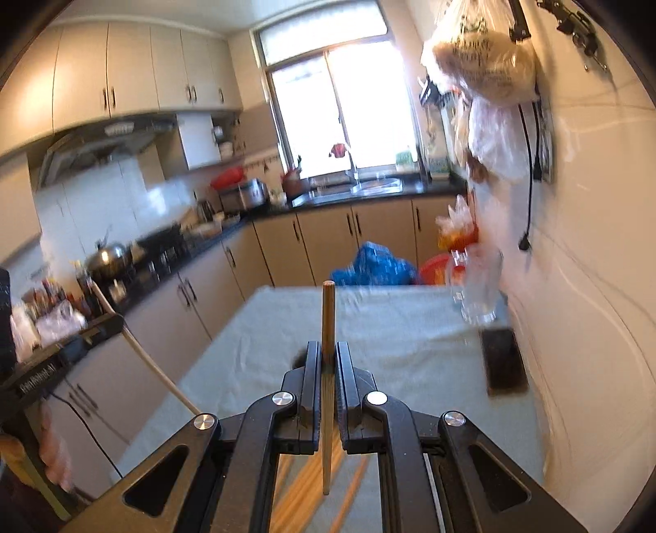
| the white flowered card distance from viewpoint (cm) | not in frame |
